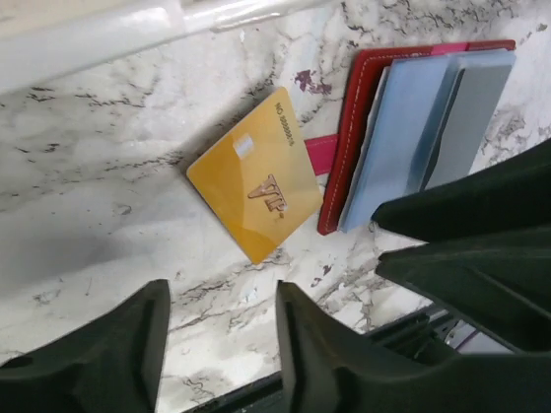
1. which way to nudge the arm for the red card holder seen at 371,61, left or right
Right
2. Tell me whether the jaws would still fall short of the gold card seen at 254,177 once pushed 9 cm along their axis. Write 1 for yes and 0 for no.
0
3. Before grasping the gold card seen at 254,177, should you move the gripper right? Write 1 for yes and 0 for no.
1
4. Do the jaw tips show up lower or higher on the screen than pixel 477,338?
Higher
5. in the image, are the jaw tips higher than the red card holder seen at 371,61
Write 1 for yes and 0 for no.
0
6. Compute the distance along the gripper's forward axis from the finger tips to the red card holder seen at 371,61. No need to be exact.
0.10 m
